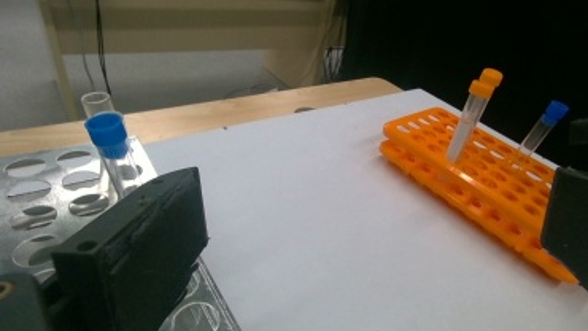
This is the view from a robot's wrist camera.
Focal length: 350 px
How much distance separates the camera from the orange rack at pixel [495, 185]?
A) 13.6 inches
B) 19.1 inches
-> A) 13.6 inches
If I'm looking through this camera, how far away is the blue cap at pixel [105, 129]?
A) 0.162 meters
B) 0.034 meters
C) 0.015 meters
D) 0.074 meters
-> A) 0.162 meters
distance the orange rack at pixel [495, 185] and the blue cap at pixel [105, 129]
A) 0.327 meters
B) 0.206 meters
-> A) 0.327 meters
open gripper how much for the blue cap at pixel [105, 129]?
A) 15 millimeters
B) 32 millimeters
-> A) 15 millimeters
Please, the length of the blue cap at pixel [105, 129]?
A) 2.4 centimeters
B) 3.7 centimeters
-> A) 2.4 centimeters
